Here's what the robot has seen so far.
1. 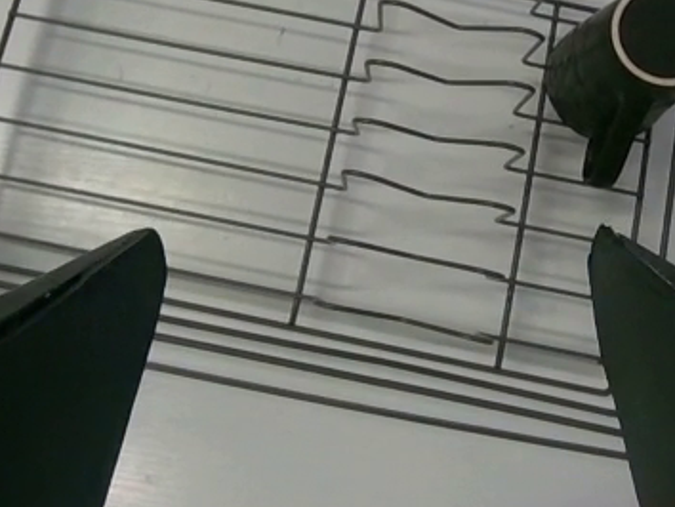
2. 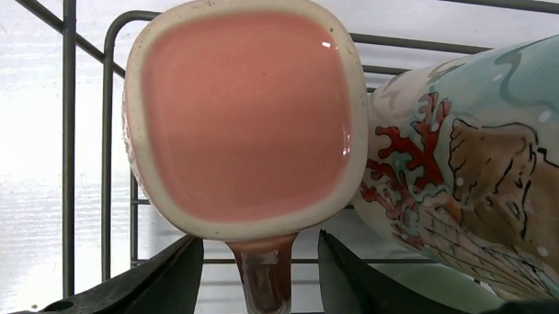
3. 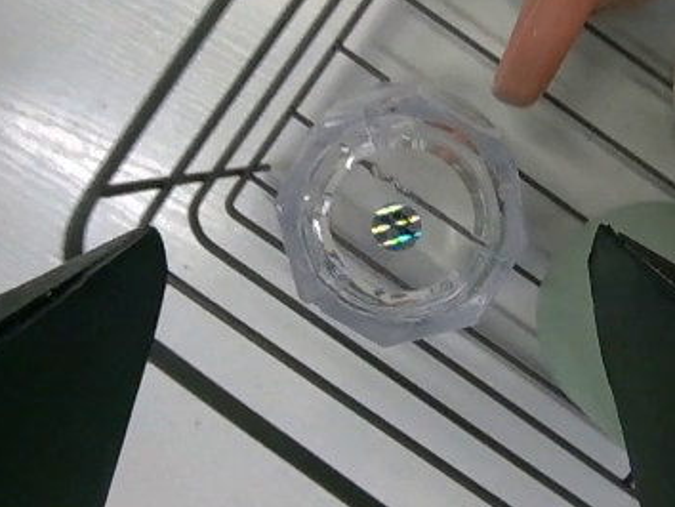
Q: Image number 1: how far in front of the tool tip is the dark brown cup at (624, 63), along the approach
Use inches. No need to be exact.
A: About 7 inches
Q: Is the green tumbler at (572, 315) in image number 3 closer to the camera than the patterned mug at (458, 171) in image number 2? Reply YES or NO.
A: NO
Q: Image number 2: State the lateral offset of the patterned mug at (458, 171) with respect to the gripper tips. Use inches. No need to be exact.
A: Right: 2 inches
